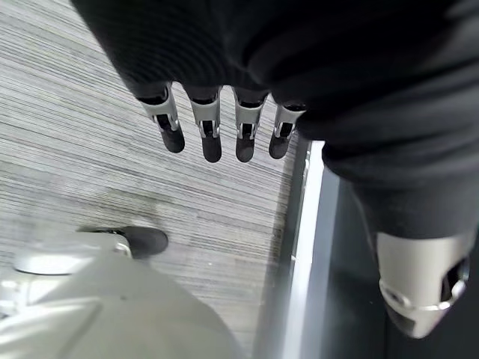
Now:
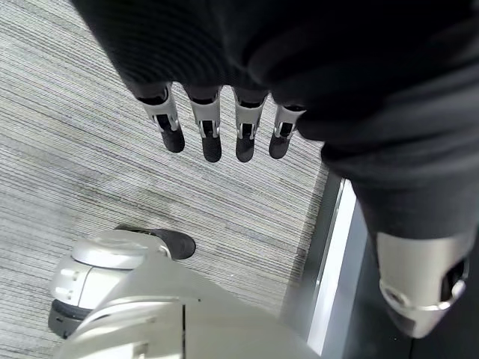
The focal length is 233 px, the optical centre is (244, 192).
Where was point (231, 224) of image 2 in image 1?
[204, 212]
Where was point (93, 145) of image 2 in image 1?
[40, 145]
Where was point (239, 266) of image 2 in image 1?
[217, 254]
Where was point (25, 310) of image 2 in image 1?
out of view
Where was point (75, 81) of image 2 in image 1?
[11, 78]
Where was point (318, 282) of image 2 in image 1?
[293, 257]
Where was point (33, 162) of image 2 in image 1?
out of view
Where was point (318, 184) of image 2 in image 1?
[287, 163]
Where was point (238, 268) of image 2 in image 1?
[215, 255]
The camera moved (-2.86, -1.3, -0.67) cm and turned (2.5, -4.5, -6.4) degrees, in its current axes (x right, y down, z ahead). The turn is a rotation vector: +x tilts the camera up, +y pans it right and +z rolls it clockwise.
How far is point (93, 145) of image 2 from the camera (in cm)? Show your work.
In image 1: (40, 145)
Lens distortion: small
With the camera's turn undone = (40, 145) rotated by (-2.5, 4.5, 6.4) degrees = (77, 138)
Disparity in x = 77 - 93 = -16 px
Pixels from centre = 77 - 244 = -167 px
Depth = (focal length * move right - pixels from centre * move ahead) / disparity = (233 * (-2.86) - (-167) * (-0.67)) / (-16) = (-666.38 - 111.89) / (-16) = -778.27 / (-16) = 48.6 cm
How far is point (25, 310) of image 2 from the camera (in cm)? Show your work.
In image 1: out of view, so can't triangulate
Estimated depth ~ 43.6 cm
